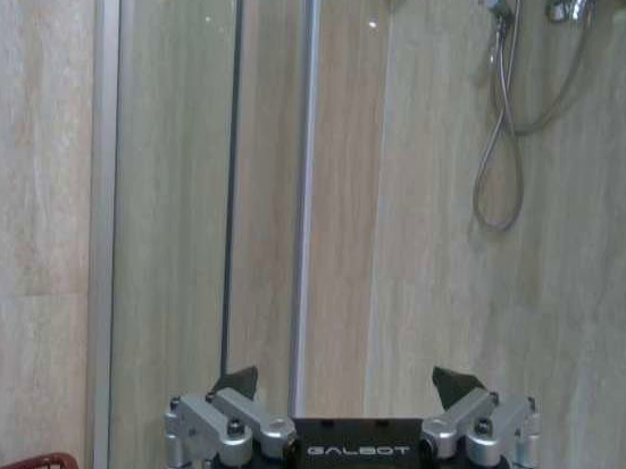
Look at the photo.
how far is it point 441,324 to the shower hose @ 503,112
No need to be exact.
462 mm.
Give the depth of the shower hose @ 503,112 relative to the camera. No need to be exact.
969 mm.
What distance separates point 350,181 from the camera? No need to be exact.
1137 mm.
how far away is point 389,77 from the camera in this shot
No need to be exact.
1220 mm.
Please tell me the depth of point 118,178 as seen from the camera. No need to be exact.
622 mm.
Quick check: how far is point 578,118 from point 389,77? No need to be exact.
554 mm.
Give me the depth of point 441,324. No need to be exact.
1049 mm.
